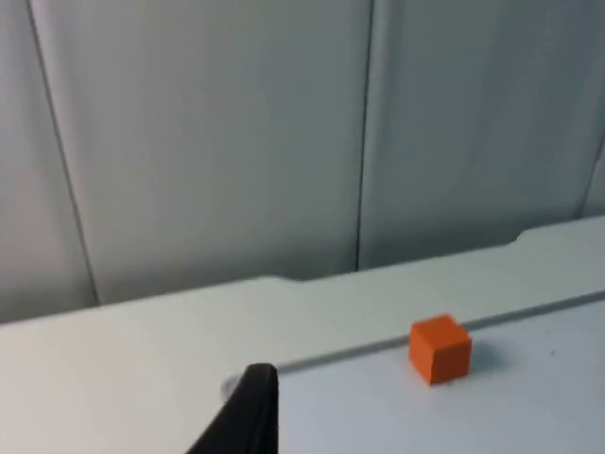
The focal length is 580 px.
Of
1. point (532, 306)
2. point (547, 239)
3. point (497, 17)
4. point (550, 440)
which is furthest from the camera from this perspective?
point (547, 239)

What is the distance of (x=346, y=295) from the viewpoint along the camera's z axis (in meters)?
0.544

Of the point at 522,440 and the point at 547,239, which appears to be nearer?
the point at 522,440

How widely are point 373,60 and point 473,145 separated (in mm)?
164

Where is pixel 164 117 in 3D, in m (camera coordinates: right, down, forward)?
(-0.126, -0.107, 0.521)

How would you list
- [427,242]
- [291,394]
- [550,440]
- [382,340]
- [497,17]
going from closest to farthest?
[550,440] < [291,394] < [382,340] < [497,17] < [427,242]

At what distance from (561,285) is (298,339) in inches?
10.19

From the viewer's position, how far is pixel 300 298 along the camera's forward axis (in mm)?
541

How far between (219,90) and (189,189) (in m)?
0.100

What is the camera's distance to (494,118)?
638mm

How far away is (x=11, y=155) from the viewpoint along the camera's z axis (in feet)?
1.635

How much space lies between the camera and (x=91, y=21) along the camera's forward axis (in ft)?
1.530

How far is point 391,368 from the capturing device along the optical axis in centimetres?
46.4

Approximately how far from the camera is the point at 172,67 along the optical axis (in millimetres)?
502

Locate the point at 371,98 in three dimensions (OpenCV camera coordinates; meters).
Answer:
(0.065, -0.138, 0.578)

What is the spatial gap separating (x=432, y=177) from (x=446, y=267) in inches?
4.73

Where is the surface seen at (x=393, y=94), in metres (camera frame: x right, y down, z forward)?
(0.088, -0.144, 0.584)

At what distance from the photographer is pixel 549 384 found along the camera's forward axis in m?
0.445

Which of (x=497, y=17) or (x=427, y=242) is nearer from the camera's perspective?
(x=497, y=17)

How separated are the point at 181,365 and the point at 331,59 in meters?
0.306

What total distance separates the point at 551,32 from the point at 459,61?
10.6 centimetres

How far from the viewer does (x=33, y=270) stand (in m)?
0.553

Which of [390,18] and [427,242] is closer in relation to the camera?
[390,18]
